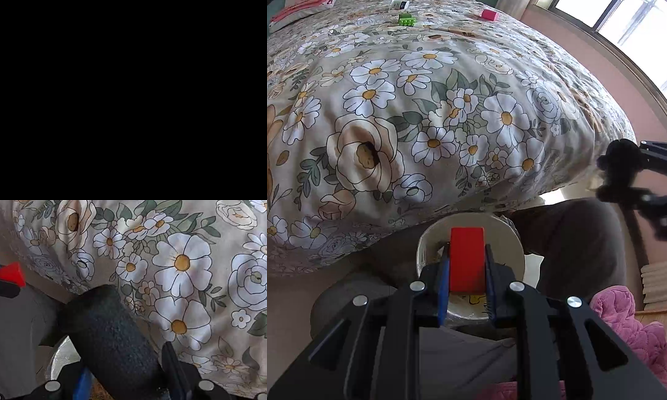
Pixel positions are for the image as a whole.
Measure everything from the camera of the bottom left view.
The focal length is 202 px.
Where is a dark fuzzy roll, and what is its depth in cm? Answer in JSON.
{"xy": [118, 347], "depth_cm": 8.2}
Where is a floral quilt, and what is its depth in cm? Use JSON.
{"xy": [196, 232], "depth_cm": 22.4}
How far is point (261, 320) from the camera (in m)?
0.186
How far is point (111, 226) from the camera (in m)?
0.263
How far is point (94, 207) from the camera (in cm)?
27.1
